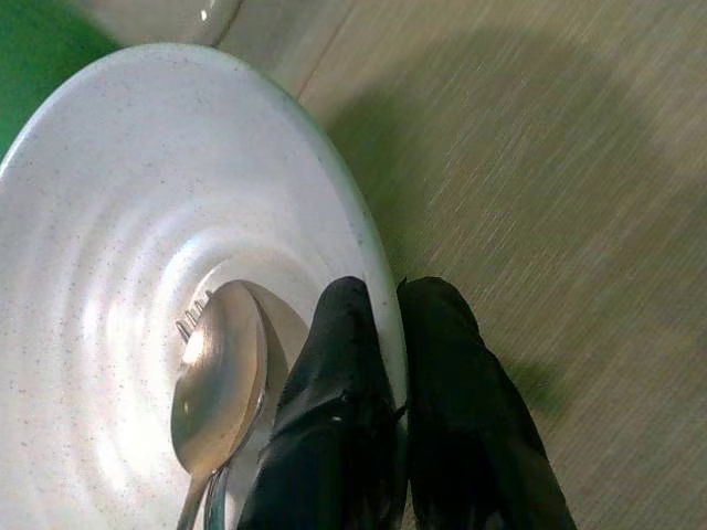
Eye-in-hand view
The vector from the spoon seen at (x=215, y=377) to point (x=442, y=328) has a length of 90 millimeters.
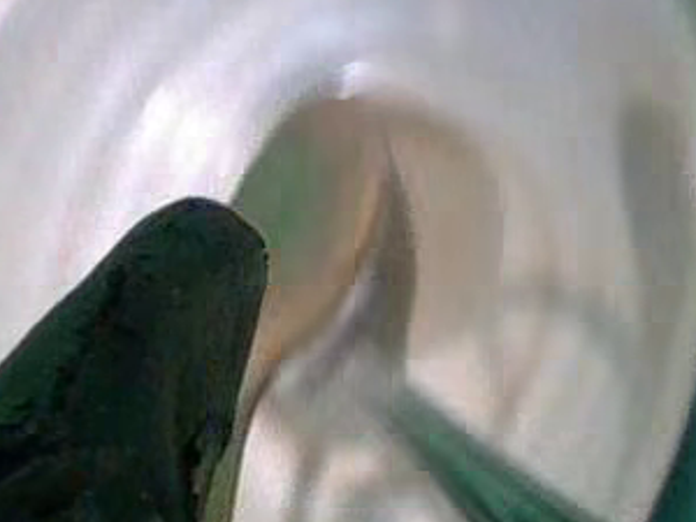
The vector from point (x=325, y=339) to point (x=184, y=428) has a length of 91 millimeters.
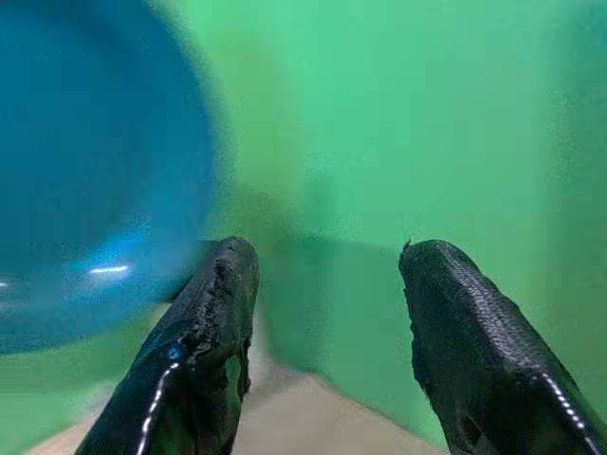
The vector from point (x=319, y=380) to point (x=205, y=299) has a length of 410 millimeters.
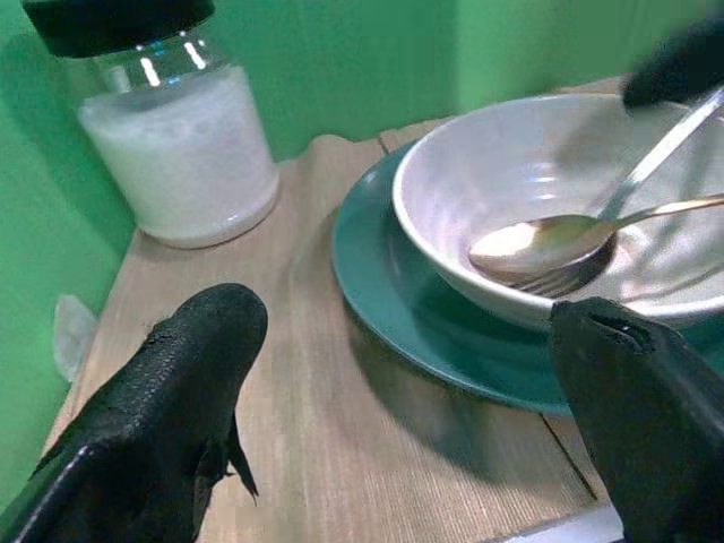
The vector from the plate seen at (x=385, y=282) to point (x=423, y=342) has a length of 44 millimeters.
